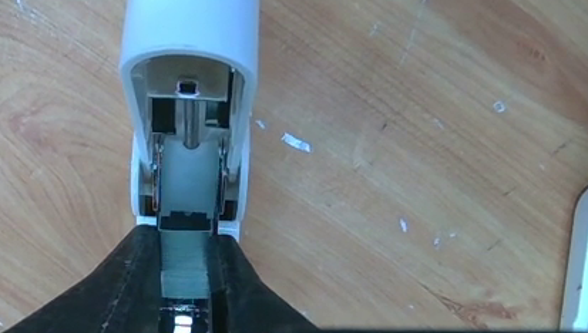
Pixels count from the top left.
Operator: Estimate the camera's range to the spot at (433, 69). Answer in inches.
Robot: 6.5in
Operator: From the small stapler located at (191, 16), how far is the spot at (454, 104) (inches)?
Robot: 3.9in
Operator: Can you see whether the spot at (239, 3) or the spot at (471, 255) is farther from the camera?
Robot: the spot at (471, 255)
Operator: Where along the depth axis is the small stapler located at (191, 16), counting from the camera (inches)?
Robot: 3.4in
Operator: Of the spot at (454, 104) and the spot at (232, 80), which is a longer way from the camera?
Robot: the spot at (454, 104)
